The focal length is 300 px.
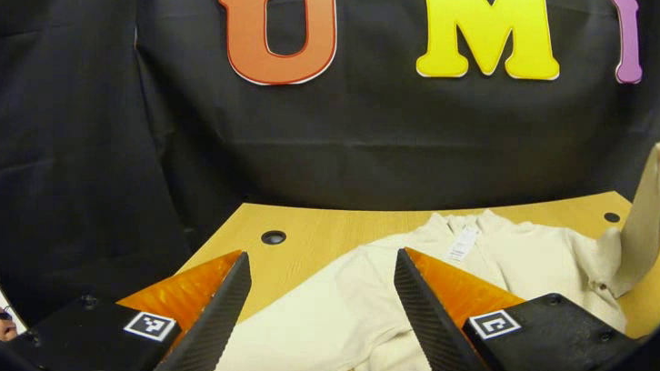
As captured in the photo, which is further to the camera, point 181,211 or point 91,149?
point 181,211

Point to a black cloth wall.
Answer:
(56, 104)

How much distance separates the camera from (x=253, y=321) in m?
0.375

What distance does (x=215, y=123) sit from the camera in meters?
0.647

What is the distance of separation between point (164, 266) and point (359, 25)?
0.911 metres

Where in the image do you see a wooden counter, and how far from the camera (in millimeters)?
(329, 237), 589 millimeters

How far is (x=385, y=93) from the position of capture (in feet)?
1.794

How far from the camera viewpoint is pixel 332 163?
2.094ft

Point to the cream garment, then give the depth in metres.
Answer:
[519, 257], 0.436 metres

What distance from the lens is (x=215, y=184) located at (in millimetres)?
756

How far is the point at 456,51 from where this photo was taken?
0.471 meters

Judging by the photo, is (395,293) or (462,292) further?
(395,293)

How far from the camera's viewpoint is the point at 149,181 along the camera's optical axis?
0.689 metres

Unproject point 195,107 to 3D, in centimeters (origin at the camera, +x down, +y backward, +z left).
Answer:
(-20.4, -63.2, 33.2)

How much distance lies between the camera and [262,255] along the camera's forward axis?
54.2 cm

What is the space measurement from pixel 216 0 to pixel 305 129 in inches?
17.19

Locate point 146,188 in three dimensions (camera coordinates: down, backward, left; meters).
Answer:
(0.032, -0.687, 0.499)

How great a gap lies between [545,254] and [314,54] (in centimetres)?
65.3

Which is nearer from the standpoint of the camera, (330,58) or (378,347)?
(378,347)

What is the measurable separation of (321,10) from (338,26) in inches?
2.33
